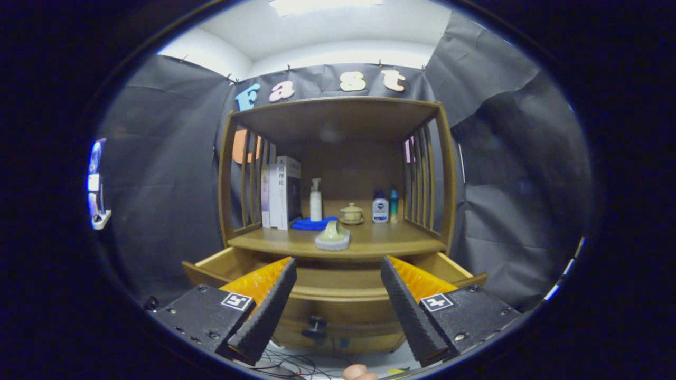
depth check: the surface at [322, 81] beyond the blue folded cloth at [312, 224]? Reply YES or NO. YES.
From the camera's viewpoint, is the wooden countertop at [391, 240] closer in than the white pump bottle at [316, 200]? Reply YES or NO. YES.
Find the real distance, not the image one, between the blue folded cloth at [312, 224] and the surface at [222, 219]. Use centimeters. About 28.4 centimeters apart.
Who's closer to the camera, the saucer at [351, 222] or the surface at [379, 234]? The closer one is the surface at [379, 234].
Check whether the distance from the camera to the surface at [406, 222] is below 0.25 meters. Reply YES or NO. NO.
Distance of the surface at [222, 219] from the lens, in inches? 13.4 inches, roughly.
